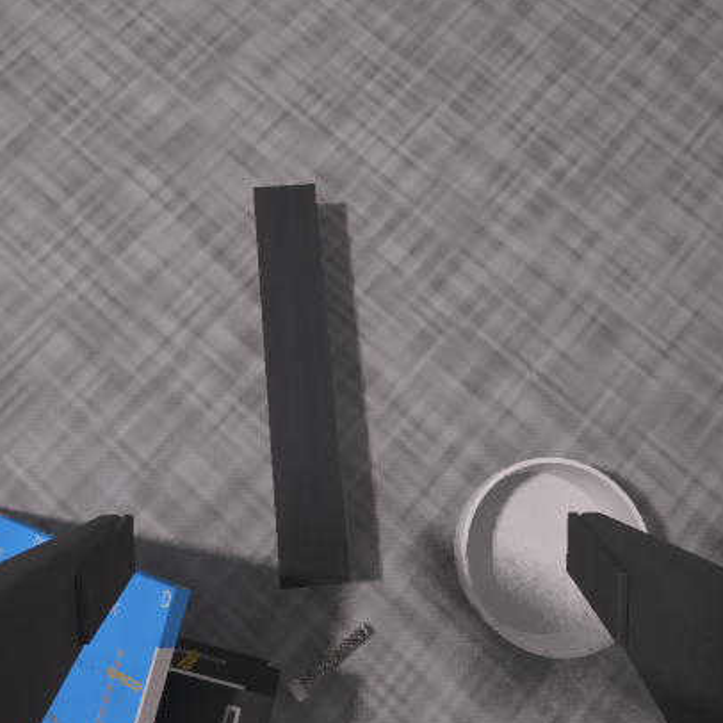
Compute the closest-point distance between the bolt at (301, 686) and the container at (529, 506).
approx. 41 mm
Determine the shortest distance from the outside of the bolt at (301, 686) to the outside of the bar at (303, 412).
approx. 18 mm
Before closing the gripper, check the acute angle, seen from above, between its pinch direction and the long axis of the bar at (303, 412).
approx. 85 deg
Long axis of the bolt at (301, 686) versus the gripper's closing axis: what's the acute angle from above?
approx. 39 deg
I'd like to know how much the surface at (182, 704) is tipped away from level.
approx. 0 deg
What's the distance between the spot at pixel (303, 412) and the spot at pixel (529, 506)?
approx. 101 mm
